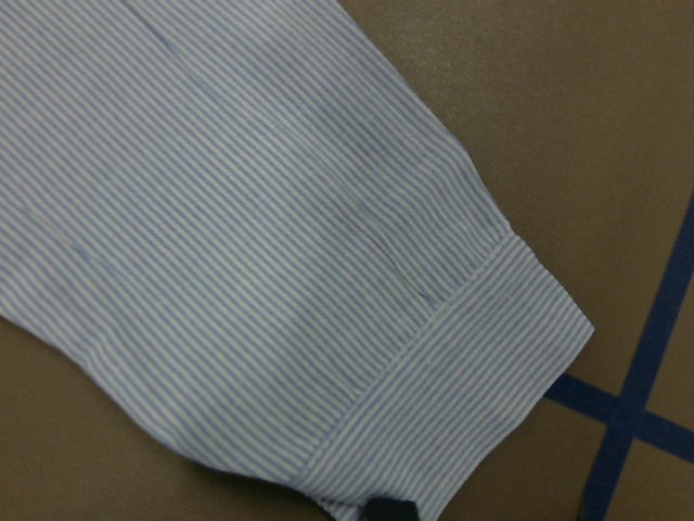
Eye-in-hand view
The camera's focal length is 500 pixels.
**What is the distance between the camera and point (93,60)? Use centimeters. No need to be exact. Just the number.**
16

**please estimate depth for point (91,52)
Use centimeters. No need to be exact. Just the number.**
16

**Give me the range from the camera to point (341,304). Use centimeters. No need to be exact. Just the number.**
16

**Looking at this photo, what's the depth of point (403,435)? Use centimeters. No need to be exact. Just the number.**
15

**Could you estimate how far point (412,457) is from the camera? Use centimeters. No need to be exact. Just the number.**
15

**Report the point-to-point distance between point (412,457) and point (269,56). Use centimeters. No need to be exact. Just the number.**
14

